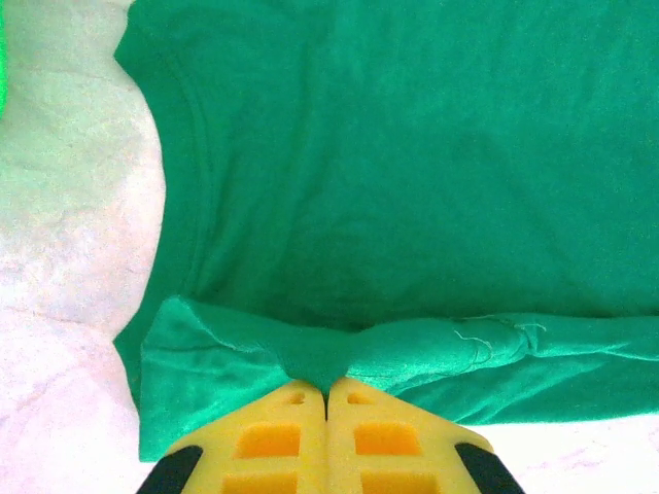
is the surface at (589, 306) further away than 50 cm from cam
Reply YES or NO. NO.
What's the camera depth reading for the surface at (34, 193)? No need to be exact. It's roughly 21 cm from the lens.
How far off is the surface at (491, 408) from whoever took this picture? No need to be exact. The depth is 24 cm.
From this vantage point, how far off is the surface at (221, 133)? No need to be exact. Roughly 22 cm.
